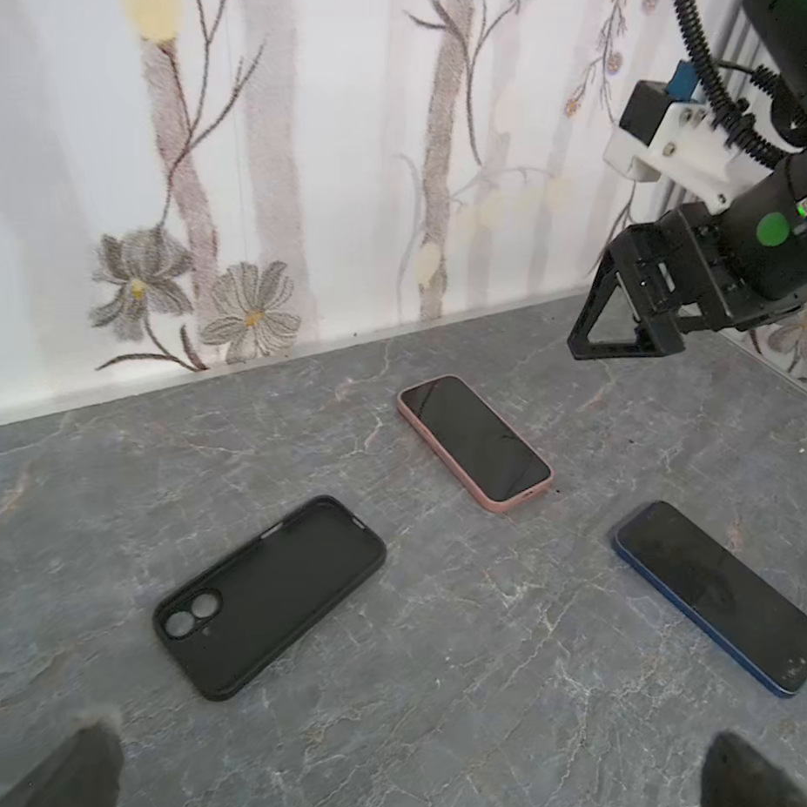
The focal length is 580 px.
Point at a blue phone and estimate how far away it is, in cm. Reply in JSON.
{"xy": [770, 635], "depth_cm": 40.4}
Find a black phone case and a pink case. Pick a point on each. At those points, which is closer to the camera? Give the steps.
Black phone case: at (282, 581), depth ≈ 39.7 cm
Pink case: at (491, 505), depth ≈ 46.5 cm
Comparison: 39.7 < 46.5
Answer: black phone case
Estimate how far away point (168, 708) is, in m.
0.332
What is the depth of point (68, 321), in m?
0.504
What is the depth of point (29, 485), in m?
0.435
